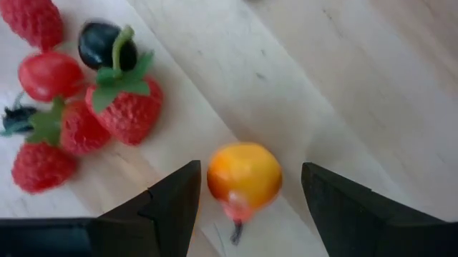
**Question:** If we only count the gripper's forward direction, how far is the dark berry near (102, 43) from the fingertips? No need to be exact.
**Answer:** 0.01m

**Question:** need to line the fingers up with the dark berry near (102, 43), which way, left or right?
A: right
B: left
**Answer:** B

**Question:** How much up-down offset separates the dark berry near (102, 43) from the TCP's approach line in the tool frame?
A: up: 0.06m
B: down: 0.06m
**Answer:** A

**Question:** Straight-line distance, gripper fingertips to the small orange fruit near (244, 175)?
A: 0.04m
B: 0.19m
C: 0.02m
D: 0.09m
**Answer:** C

